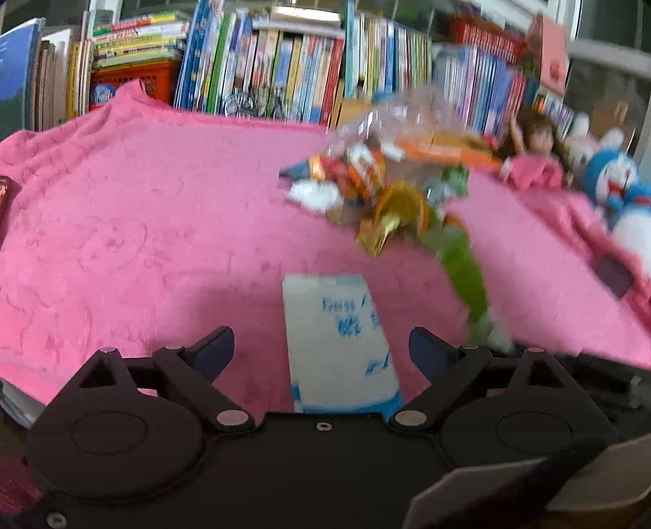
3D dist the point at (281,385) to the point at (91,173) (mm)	355
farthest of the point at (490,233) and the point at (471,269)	point at (490,233)
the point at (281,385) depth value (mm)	152
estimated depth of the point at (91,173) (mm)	294
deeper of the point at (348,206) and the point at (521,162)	point at (521,162)
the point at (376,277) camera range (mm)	243
